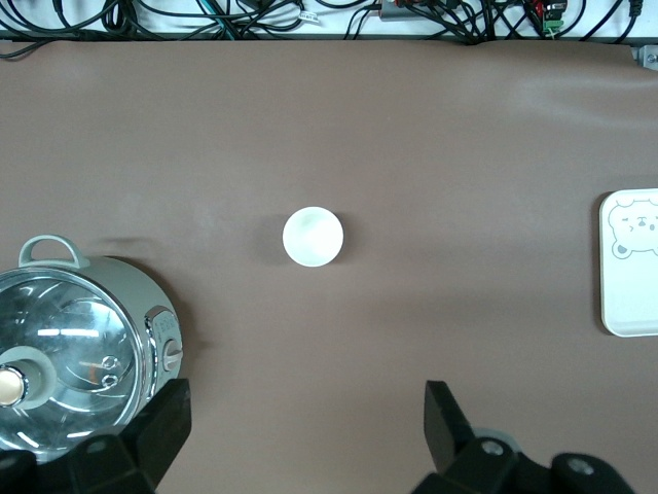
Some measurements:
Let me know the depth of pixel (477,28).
58.7cm.

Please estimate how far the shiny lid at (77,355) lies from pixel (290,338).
28.4cm.

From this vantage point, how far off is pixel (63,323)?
52.2cm.

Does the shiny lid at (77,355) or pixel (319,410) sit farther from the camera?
Pixel (319,410).

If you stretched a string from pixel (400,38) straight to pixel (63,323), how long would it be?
62.1cm.

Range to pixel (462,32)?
58.3cm.

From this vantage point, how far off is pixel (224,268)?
59.5cm.

